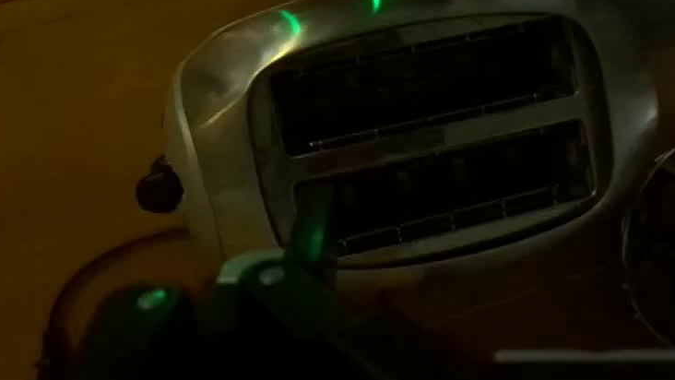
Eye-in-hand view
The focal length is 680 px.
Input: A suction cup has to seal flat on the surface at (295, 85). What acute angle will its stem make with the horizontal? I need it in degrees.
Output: ~72 deg.
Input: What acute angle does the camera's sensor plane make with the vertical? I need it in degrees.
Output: ~77 deg.
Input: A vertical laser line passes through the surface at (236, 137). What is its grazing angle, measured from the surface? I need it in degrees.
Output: ~80 deg.
